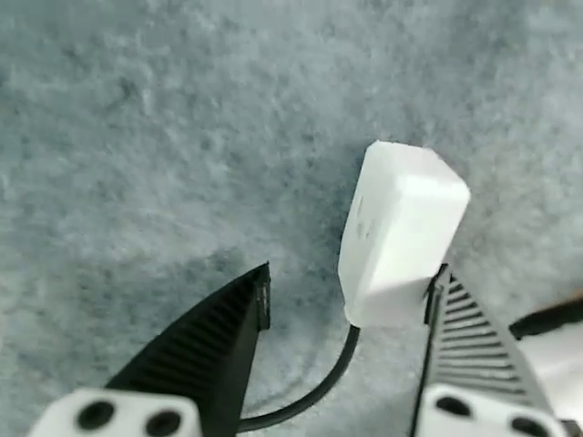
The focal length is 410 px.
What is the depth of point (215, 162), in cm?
11.9
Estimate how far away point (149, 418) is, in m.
0.070
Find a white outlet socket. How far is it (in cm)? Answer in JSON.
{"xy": [401, 228], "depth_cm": 10.2}
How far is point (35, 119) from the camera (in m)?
0.108
